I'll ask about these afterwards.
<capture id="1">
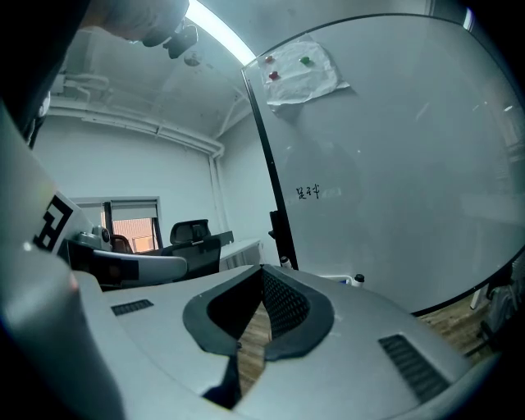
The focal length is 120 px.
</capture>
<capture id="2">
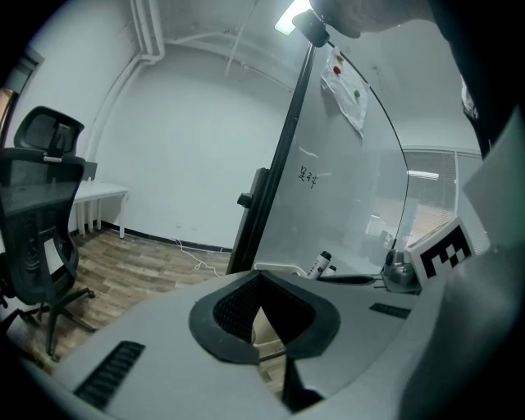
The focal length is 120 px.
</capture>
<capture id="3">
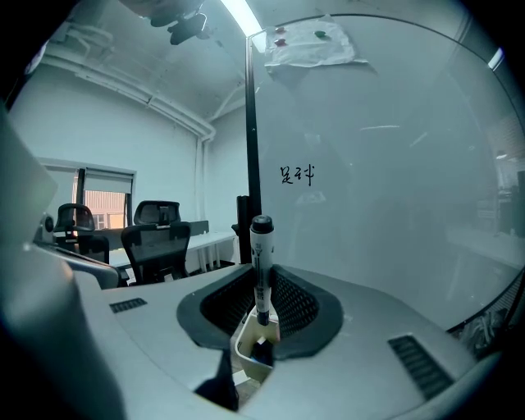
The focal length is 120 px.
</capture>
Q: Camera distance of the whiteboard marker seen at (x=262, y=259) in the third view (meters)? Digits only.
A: 0.09
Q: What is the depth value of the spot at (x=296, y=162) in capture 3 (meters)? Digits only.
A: 0.17
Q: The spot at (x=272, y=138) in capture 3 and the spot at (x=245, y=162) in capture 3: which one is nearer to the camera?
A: spot at (x=272, y=138) in capture 3
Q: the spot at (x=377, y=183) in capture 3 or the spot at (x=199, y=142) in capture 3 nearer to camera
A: spot at (x=377, y=183) in capture 3
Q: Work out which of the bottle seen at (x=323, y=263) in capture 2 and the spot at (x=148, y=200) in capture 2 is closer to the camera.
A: bottle seen at (x=323, y=263) in capture 2
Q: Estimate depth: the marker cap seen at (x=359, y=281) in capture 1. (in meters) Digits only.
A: 0.14
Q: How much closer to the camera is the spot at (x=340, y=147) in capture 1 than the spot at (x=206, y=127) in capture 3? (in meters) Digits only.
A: 1.96
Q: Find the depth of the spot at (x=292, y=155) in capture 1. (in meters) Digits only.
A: 0.26
